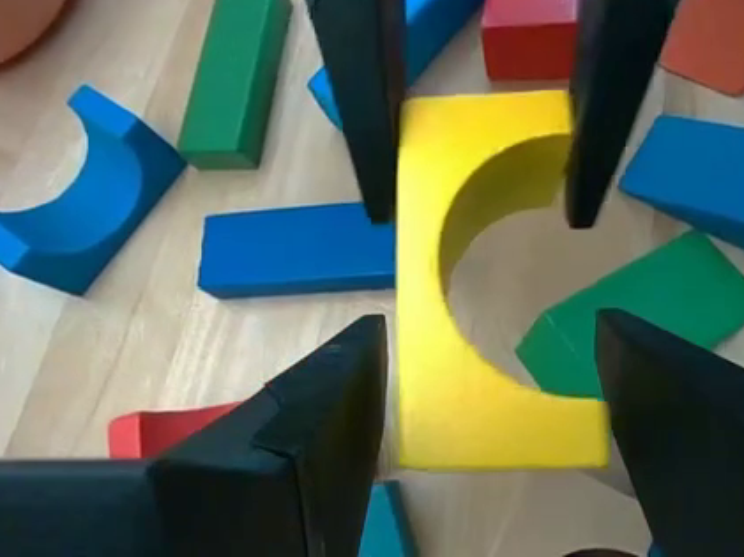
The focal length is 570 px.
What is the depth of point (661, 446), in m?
0.08
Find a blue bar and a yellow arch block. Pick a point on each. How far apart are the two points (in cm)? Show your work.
Blue bar: pixel (287, 248), depth ≈ 17.2 cm
Yellow arch block: pixel (421, 292), depth ≈ 8.4 cm
Offset in the image plane ≈ 4.2 cm
Depth offset = 17.2 - 8.4 = 8.8 cm
Total distance = sqrt(offset in the image plane^2 + depth offset^2) = sqrt(4.2^2 + 8.8^2) = 9.8 cm
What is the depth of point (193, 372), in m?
0.18
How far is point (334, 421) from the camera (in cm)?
7.1
